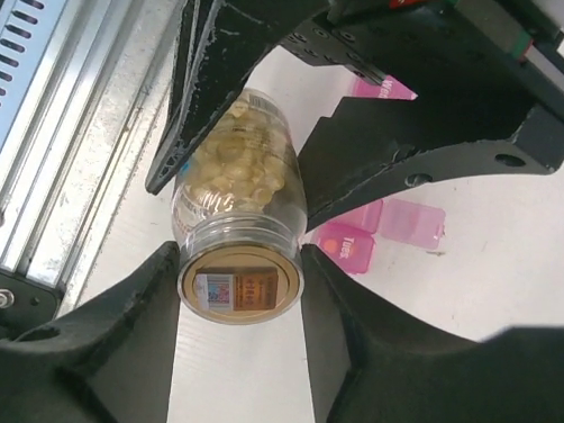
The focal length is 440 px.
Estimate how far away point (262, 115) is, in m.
0.17
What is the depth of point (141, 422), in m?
0.09
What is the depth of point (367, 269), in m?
0.30
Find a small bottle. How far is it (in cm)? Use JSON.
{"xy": [238, 198], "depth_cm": 14.1}
